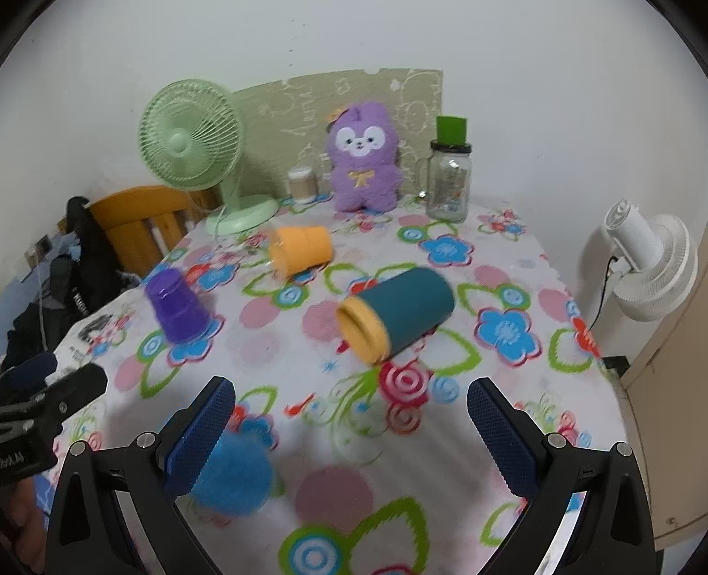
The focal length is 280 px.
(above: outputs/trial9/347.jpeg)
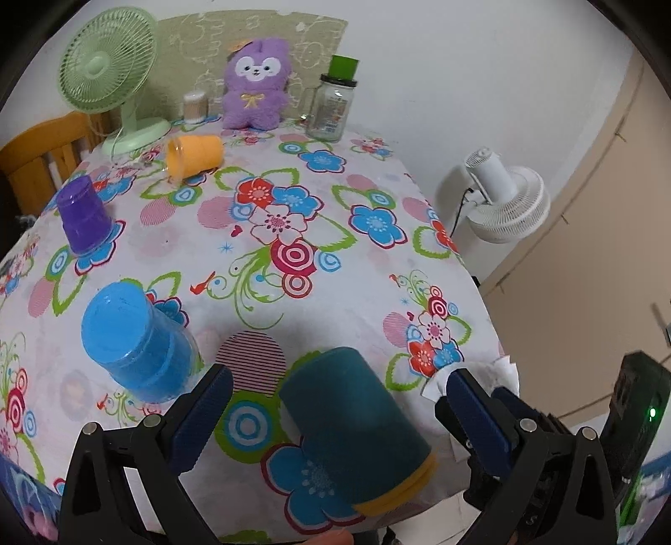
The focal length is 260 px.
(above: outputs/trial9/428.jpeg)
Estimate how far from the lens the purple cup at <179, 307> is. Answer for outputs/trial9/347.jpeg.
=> Depth: 271 millimeters.
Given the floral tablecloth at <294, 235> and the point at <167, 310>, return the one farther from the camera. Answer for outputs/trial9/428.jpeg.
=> The more distant is the floral tablecloth at <294, 235>.
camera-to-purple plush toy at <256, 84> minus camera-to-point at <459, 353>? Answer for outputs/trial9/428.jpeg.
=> By about 115 millimeters.
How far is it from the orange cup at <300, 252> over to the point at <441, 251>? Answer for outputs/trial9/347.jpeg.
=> Roughly 205 millimeters in a straight line.
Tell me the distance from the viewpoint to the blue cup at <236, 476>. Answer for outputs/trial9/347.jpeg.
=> It's about 176 millimeters away.
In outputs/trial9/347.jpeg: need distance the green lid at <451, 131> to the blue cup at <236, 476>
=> Just about 518 millimeters.
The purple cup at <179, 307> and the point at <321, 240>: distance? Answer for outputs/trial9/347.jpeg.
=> 198 millimeters
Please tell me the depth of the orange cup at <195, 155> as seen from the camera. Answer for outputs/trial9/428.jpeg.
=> The orange cup at <195, 155> sits about 271 millimeters away.
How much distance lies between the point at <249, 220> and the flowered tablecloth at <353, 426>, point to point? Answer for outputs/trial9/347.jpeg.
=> approx 451 millimeters
